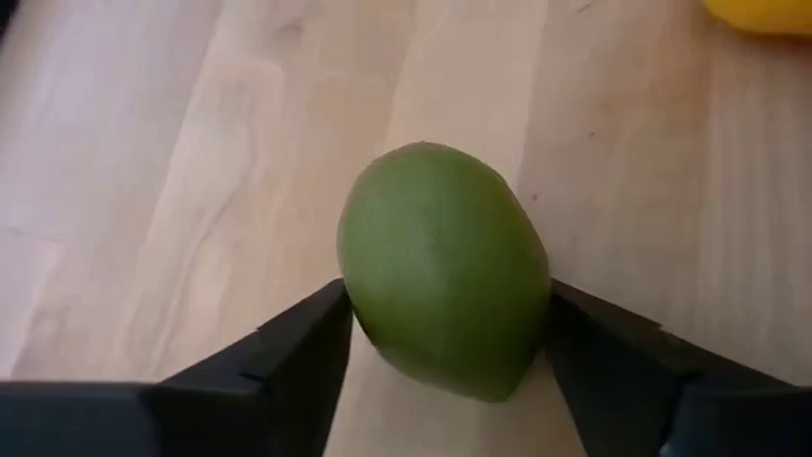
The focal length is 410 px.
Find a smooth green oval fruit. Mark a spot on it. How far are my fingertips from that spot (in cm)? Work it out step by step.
Where the fingertips would meet: pixel (447, 304), depth ≈ 11.0 cm
Smooth green oval fruit: pixel (444, 258), depth ≈ 7.6 cm
Forward = object depth - fingertip depth = 7.6 - 11.0 = -3.4 cm
Right of the fingertips ≈ -0.4 cm
Down from the fingertips ≈ -1.4 cm
Distance = √(forward² + right² + down²) = √((-3.4)² + (-0.4)² + (-1.4)²) = 3.7 cm
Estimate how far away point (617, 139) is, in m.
0.115
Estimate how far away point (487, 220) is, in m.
0.079
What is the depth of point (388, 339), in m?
0.084
